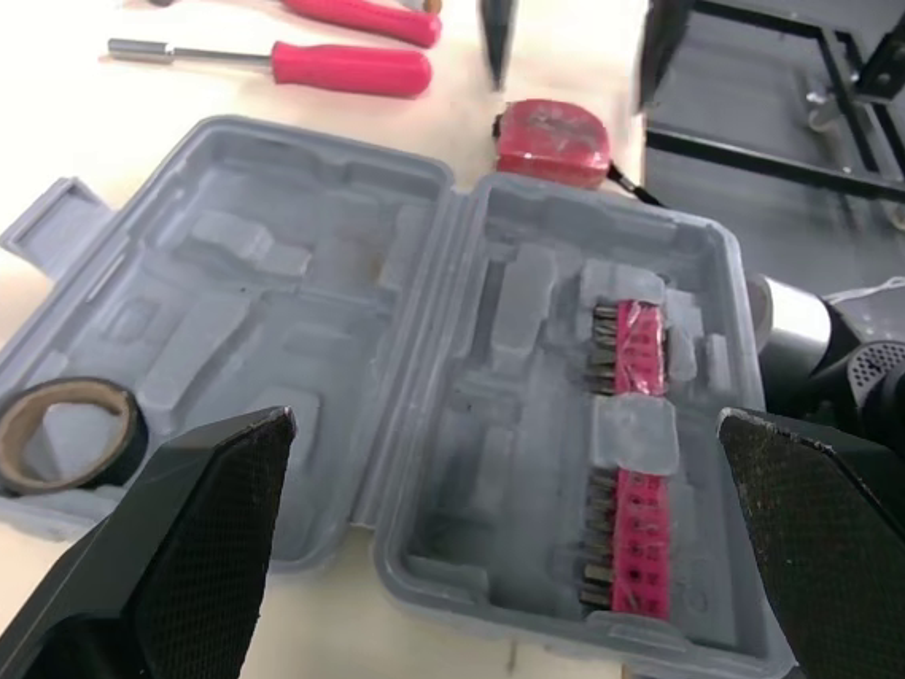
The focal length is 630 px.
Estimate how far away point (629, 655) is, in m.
0.160
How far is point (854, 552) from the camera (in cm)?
6.8
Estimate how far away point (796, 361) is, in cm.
34.0
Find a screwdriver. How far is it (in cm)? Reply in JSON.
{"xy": [331, 67], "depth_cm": 34.4}
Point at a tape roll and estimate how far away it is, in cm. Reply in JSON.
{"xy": [7, 438], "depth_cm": 18.6}
